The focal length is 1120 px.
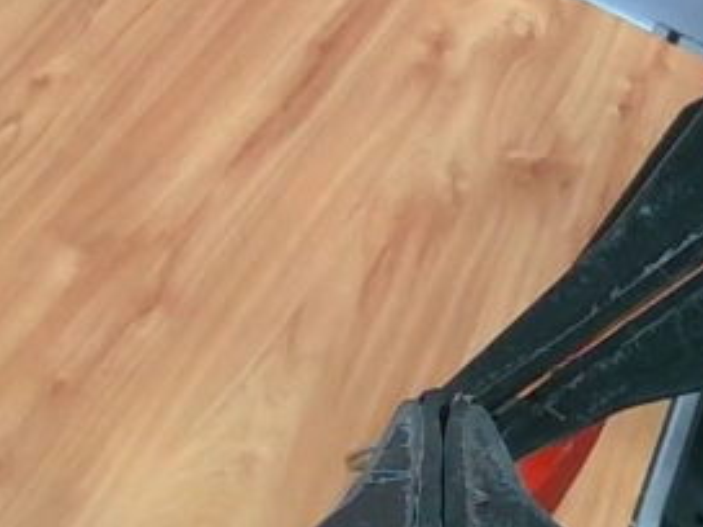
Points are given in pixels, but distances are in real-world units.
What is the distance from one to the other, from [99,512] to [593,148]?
1.149 feet

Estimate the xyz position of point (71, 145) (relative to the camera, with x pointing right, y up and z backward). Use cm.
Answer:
(-14.1, 5.9, -58.4)

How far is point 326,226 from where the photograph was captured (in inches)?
23.00

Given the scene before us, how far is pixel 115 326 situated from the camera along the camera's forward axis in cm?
52.8

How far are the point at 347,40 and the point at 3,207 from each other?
0.738ft

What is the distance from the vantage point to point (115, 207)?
0.568 meters

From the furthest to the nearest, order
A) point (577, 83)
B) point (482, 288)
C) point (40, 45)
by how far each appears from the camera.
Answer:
point (577, 83) → point (40, 45) → point (482, 288)

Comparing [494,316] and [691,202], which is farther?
[494,316]

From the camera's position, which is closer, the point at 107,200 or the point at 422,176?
the point at 107,200

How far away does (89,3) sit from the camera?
64.3 cm

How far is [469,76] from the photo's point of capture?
66.9cm

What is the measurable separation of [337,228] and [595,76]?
0.216 m

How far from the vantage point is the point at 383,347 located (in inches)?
21.60

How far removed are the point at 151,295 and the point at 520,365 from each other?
404mm

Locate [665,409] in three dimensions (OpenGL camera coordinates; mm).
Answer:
(161, -75, -559)

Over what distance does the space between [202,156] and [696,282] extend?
47.3cm

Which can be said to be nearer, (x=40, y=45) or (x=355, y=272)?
(x=355, y=272)

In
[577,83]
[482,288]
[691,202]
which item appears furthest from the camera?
[577,83]

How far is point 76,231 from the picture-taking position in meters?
0.555

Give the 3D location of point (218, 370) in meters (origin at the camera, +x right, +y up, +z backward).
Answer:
(-0.060, -0.050, -0.525)

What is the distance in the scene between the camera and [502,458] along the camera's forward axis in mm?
117

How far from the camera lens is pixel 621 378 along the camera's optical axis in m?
0.149

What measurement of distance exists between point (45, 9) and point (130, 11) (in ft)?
0.149
